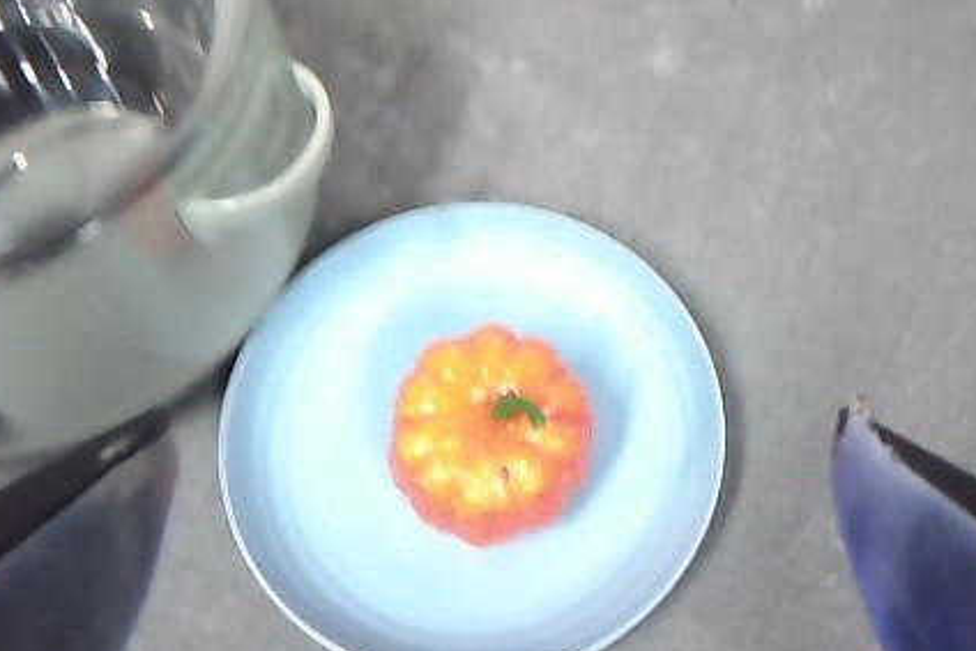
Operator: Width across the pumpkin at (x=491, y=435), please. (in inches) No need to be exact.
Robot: Around 3 in.
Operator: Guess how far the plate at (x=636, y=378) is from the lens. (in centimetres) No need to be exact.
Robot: Around 44 cm.
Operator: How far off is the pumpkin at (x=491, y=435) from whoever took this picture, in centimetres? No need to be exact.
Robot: Around 37 cm.
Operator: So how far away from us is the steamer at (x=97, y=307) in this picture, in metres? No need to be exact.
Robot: Around 0.35 m.
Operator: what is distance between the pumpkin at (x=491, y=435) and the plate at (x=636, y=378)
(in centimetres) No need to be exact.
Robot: Around 9 cm.
